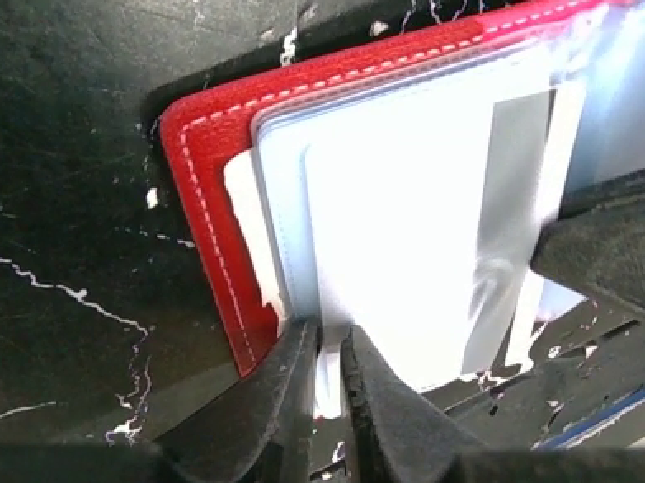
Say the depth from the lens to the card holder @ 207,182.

Roughly 11.1 centimeters

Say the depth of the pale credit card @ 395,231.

Roughly 13.0 centimeters

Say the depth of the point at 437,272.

Roughly 14.3 centimeters

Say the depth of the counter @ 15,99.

Roughly 9.3 centimeters

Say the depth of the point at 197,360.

Roughly 14.3 centimeters

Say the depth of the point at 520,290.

Roughly 16.2 centimeters

